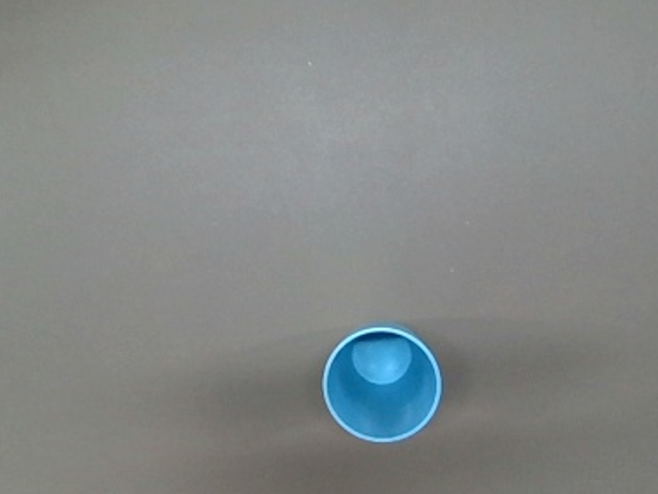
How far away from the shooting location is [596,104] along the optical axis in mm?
521

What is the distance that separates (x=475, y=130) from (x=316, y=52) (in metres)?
0.14

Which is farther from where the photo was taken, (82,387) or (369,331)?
(82,387)

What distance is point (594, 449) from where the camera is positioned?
1.761 feet

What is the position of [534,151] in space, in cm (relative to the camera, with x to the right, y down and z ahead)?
(15.9, -7.3, 52.5)

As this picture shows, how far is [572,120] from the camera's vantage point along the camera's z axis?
0.52 meters

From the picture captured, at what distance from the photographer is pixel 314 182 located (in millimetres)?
536

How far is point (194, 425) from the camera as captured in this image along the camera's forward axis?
552mm

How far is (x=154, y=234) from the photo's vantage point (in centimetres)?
54.4

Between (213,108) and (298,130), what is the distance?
6.9 centimetres

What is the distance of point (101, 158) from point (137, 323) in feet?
0.44

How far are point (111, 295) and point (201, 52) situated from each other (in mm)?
206

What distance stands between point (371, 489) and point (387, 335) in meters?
0.14

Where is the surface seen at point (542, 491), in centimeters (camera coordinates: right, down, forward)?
(17.9, 20.4, 54.1)

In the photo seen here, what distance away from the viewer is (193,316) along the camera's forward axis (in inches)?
21.54

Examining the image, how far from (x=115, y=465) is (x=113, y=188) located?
23.3 cm

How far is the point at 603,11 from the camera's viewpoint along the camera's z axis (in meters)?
0.52

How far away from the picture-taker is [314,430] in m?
0.55

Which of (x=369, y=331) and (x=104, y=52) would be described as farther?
(x=104, y=52)

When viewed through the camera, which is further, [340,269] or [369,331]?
[340,269]

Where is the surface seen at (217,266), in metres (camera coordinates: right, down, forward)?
(-0.090, 0.016, 0.543)
